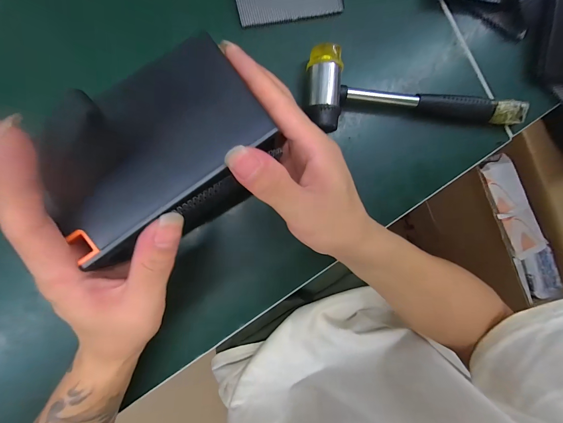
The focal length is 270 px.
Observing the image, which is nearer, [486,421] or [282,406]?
[486,421]

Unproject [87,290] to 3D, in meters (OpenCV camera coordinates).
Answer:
(-0.113, 0.046, 0.158)

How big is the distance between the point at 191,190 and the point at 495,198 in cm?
76.2

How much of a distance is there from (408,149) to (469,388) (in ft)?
0.792

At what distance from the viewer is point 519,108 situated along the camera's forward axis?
11.66 inches

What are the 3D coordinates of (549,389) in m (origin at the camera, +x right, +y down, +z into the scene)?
(0.215, 0.142, 0.219)

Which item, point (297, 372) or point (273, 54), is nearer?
point (273, 54)

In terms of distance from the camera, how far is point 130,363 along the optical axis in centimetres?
19.9

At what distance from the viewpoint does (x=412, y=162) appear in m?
0.307

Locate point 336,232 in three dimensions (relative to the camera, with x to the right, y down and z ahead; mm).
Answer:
(37, 14, 186)

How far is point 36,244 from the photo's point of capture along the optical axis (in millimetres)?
135

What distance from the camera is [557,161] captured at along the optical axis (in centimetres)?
70.5

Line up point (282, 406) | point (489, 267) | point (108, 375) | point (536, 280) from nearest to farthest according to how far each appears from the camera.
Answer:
1. point (108, 375)
2. point (282, 406)
3. point (489, 267)
4. point (536, 280)

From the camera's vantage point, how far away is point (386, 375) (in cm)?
32.7

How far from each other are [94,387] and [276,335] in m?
0.253

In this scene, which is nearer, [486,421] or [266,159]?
[266,159]

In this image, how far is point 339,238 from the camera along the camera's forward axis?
7.50 inches

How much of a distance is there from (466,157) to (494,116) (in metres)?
0.049

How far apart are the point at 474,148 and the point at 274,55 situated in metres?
0.246

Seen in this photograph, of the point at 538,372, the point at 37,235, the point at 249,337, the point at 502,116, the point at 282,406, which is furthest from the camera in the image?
the point at 249,337

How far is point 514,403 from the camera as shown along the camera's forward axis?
233 millimetres

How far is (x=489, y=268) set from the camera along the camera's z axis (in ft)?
1.820

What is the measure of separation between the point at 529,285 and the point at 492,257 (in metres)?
0.300
